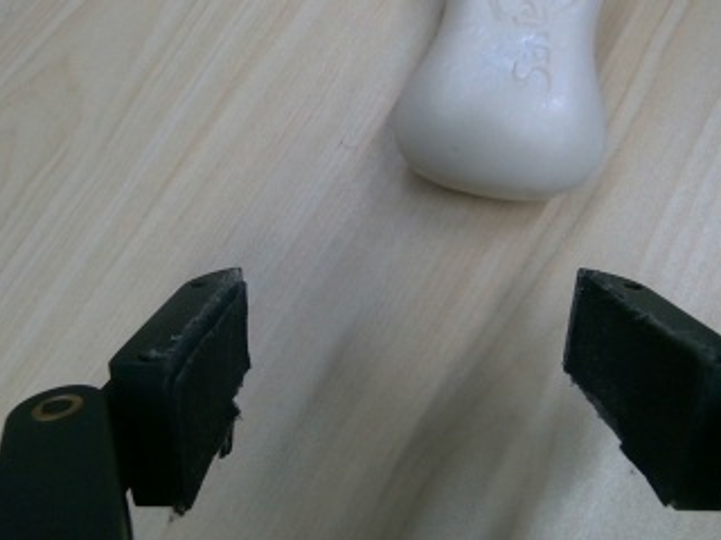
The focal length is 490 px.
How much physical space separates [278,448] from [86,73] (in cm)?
14.1

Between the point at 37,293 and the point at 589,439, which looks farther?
the point at 37,293

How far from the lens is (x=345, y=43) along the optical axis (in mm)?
157

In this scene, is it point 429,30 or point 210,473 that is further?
point 429,30

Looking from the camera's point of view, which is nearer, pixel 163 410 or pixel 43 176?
pixel 163 410

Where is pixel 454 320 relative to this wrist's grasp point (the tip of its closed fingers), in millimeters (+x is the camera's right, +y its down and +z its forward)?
(15, 6, 20)

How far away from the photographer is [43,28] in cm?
17.5

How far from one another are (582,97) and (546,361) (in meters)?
0.066

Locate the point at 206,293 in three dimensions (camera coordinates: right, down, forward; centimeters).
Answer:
(-2.7, 0.4, 8.6)

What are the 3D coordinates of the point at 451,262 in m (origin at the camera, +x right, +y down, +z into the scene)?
(0.025, -0.002, 0.137)

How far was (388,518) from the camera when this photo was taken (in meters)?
0.124

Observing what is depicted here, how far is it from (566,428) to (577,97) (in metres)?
0.081

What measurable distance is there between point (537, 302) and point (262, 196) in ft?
0.279

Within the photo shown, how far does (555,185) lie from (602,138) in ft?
0.055

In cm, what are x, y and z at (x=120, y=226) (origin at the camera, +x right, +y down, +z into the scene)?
(-7.5, -1.4, 15.3)

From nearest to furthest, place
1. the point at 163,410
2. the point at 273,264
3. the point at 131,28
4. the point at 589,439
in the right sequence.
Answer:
the point at 163,410
the point at 589,439
the point at 273,264
the point at 131,28

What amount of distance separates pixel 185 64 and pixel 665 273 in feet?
0.524

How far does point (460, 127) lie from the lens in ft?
0.375

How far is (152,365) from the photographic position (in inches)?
2.56

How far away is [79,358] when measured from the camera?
5.71 inches

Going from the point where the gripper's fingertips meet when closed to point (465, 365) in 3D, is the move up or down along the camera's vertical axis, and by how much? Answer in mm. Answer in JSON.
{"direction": "down", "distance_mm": 18}

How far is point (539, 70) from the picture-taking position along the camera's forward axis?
11.2 cm

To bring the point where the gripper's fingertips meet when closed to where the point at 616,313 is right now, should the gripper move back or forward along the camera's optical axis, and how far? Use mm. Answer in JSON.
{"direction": "back", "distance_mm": 31}

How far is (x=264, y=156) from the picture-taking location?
152 mm

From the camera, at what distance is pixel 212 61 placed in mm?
162

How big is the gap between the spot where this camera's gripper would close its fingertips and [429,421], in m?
0.036

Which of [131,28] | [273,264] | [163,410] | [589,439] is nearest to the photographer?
[163,410]
